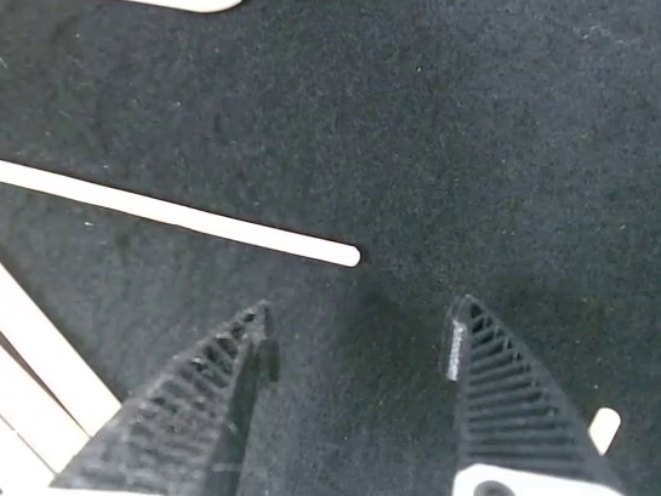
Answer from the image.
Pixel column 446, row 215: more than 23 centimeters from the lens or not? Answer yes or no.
No.
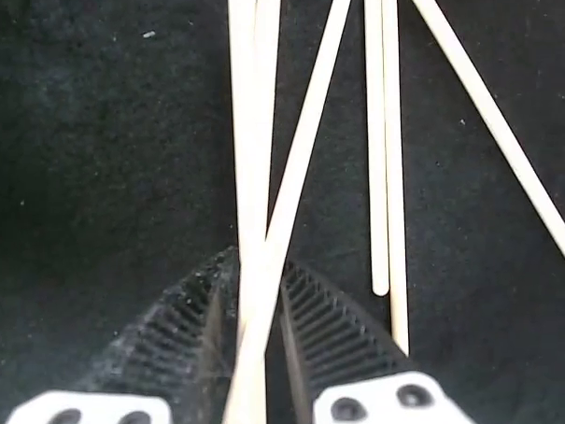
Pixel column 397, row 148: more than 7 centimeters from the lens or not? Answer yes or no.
Yes.
